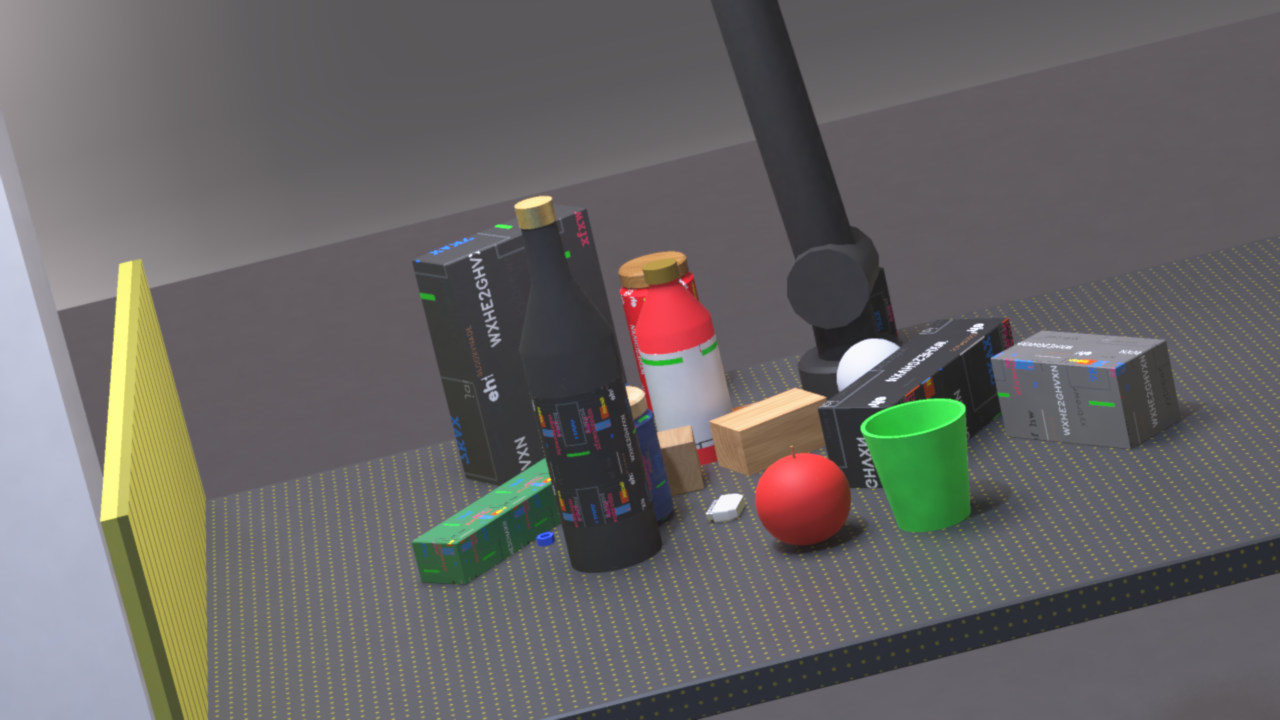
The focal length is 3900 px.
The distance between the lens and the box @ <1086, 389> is 3.14m.
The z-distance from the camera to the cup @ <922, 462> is 3.02m.
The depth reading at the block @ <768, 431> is 3.28m.
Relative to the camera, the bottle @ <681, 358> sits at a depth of 3.30m.
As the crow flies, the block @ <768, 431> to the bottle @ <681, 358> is 0.10m.
